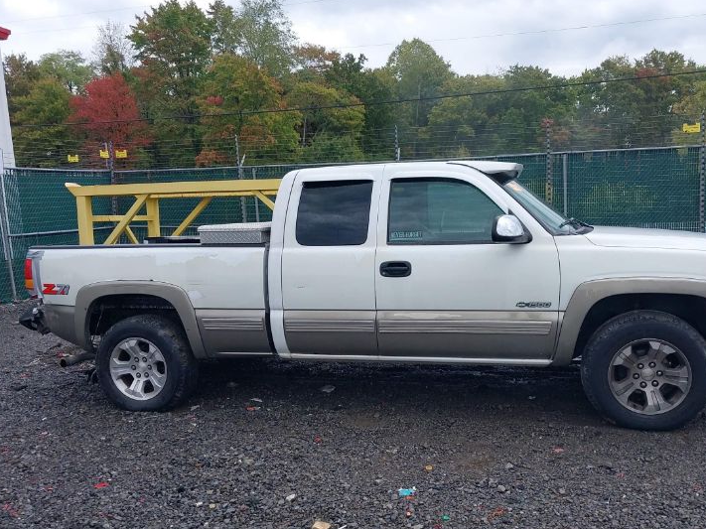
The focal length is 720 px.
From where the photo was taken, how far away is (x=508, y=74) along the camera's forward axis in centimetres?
4433

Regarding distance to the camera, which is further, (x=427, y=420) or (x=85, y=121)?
(x=85, y=121)

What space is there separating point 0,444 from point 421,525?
3.36 meters

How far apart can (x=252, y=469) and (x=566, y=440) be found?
7.10 feet

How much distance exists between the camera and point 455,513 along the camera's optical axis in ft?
13.0

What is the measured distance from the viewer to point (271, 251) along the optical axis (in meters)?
5.63

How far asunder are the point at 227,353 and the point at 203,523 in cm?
203

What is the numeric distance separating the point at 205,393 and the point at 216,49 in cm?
3800

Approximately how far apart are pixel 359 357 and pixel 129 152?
27.9 meters

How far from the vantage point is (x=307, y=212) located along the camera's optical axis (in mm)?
5677

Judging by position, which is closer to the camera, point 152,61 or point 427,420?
point 427,420

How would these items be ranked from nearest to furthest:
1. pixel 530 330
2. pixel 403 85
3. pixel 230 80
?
pixel 530 330
pixel 230 80
pixel 403 85

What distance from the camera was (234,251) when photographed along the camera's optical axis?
225 inches

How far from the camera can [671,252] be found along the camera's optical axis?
16.0ft

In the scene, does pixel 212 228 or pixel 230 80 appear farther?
pixel 230 80

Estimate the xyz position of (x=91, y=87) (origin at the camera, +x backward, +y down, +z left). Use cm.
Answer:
(-3820, -916, 1354)

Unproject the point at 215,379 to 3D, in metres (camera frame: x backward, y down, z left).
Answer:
(-6.92, 1.10, 1.31)

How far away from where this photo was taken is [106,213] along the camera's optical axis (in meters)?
15.2

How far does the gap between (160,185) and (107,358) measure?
2124 mm

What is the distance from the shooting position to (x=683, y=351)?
488 cm

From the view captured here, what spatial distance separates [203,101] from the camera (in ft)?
106

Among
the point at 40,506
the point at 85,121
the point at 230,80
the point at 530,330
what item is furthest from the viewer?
the point at 85,121

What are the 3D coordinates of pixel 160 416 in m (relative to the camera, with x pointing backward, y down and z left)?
(-5.87, 1.23, 1.56)
